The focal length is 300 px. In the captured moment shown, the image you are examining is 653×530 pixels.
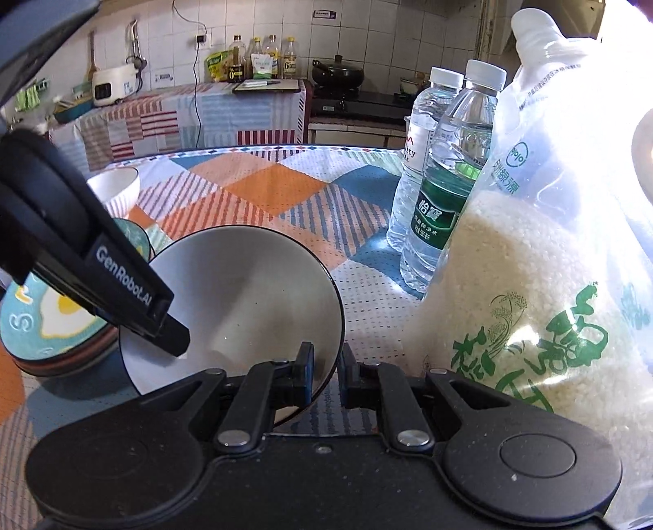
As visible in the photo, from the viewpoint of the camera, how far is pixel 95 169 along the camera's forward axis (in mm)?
1135

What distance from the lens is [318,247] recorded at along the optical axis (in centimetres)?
35.4

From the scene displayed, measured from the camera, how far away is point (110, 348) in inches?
8.21

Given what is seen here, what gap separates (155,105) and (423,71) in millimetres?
1416

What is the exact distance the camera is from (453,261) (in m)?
0.162

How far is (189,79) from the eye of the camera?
1.276 meters

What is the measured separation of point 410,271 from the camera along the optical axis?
30.8 centimetres

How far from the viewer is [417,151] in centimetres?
27.0

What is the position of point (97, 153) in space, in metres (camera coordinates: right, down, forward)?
(-1.099, -0.629, 1.081)

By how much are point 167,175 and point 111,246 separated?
481 millimetres

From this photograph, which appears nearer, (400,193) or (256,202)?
(400,193)

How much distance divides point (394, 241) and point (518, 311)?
24.7 centimetres

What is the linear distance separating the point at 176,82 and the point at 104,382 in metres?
1.707

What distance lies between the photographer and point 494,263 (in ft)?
0.435

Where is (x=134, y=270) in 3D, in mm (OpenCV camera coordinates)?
(-73, -5, 102)

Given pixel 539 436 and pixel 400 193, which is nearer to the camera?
pixel 539 436

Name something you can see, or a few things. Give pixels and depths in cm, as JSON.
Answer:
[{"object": "rice bag", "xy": [543, 261], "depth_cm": 11.3}]

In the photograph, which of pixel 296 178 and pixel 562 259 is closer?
pixel 562 259
